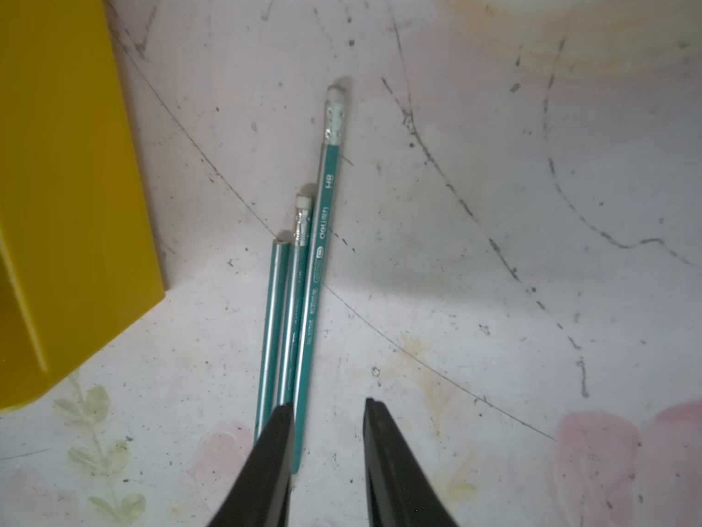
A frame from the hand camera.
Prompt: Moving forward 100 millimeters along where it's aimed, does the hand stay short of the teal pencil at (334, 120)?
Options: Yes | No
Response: No

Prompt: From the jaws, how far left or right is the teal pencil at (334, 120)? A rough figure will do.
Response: Right 2 millimeters.

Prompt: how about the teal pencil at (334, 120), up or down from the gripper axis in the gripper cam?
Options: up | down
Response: up

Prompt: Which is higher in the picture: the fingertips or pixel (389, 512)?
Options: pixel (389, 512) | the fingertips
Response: the fingertips

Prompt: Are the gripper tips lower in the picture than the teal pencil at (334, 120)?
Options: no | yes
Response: yes

